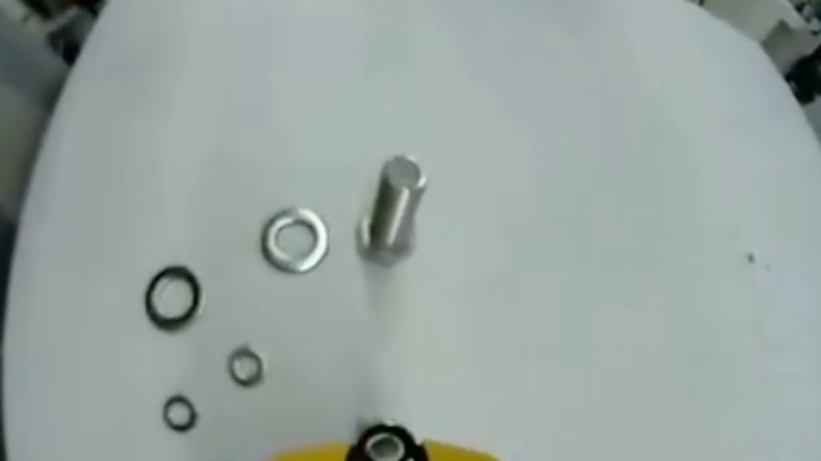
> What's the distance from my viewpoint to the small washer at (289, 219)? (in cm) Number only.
21.7
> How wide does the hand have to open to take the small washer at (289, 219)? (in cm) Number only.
3.5
